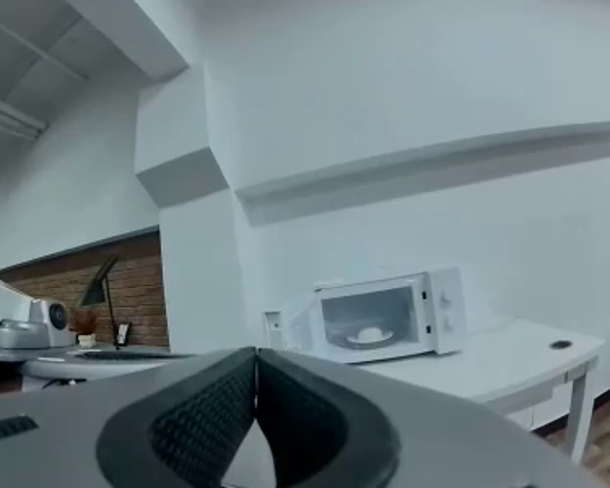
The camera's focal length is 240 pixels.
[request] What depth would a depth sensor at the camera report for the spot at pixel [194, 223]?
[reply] 101.5 centimeters.
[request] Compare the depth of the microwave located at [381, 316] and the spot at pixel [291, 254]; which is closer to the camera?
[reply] The microwave located at [381, 316].
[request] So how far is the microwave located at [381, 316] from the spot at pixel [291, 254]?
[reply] 48.1 centimeters.
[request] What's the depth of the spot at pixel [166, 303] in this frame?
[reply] 99.9 centimeters.
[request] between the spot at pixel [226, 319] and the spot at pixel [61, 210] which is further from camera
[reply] The spot at pixel [61, 210].
